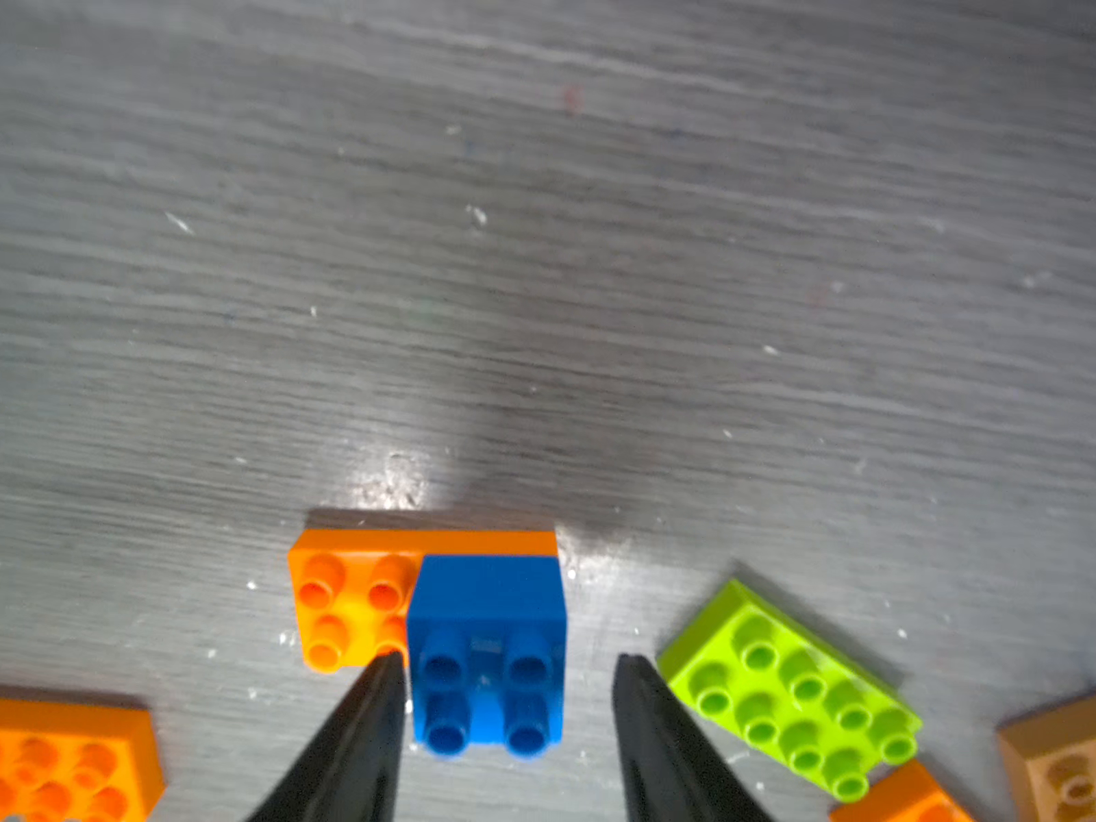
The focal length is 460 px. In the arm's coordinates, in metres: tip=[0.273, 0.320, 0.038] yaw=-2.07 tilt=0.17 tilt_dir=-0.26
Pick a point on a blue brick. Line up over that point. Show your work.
Blue brick: pixel (489, 641)
Where the gripper would land: (526, 676)
Gap right in the image ≈ -0.007 m
Gap up in the image ≈ 0.012 m
Image right, in the arm's axes = (cos(yaw), sin(yaw)) = (cos(-2.07), sin(-2.07)) = (-0.479, -0.878)
Image up, in the arm's axes = (-sin(yaw), cos(yaw)) = (0.878, -0.479)
Move = gap right · image right + gap up · image up = -0.007 · (-0.479, -0.878) + 0.012 · (0.878, -0.479) = (0.014, 0.000) m
New position = tip + move = (0.273, 0.320) + (0.014, 0.000) = (0.287, 0.320) m
Length of the move = √(0.014² + 0.000²) = 0.014 m
Lined up before moving (within 0.02 m)? 0.014 < 0.02, so yes
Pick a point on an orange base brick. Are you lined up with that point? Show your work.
Orange base brick: pixel (347, 605)
Where the gripper would land: (526, 676)
Gap right in the image ≈ -0.043 m
Gap up in the image ≈ 0.004 m
Image right, in the arm's axes = (cos(yaw), sin(yaw)) = (cos(-2.07), sin(-2.07)) = (-0.479, -0.878)
Image up, in the arm's axes = (-sin(yaw), cos(yaw)) = (0.878, -0.479)
Move = gap right · image right + gap up · image up = -0.043 · (-0.479, -0.878) + 0.004 · (0.878, -0.479) = (0.024, 0.036) m
New position = tip + move = (0.273, 0.320) + (0.024, 0.036) = (0.297, 0.356) m
Length of the move = √(0.024² + 0.036²) = 0.043 m
Lined up (within 0.02 m)? 0.043 ≥ 0.02, so no
